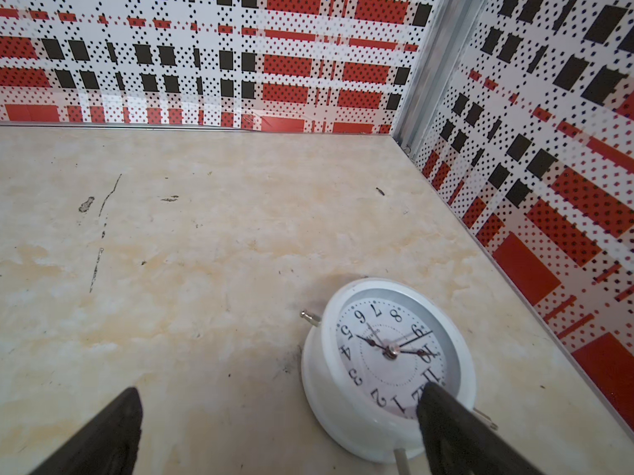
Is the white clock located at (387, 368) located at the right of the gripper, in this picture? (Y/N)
Y.
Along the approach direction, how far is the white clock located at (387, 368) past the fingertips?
Approximately 42 mm.
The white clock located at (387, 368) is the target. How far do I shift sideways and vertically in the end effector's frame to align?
59 mm to the right, 33 mm down.
